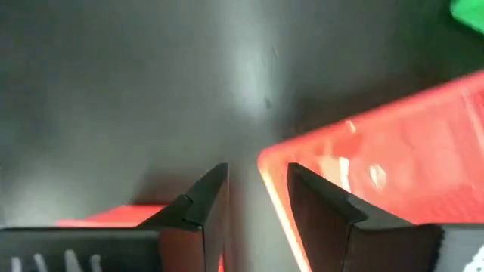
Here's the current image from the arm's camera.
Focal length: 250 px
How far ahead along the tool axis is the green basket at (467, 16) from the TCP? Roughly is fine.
3in
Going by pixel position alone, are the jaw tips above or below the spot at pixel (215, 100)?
Below
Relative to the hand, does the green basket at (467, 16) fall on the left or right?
Right
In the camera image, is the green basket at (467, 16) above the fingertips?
Yes
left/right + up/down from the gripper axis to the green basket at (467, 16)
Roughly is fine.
5in to the right, then 3in up
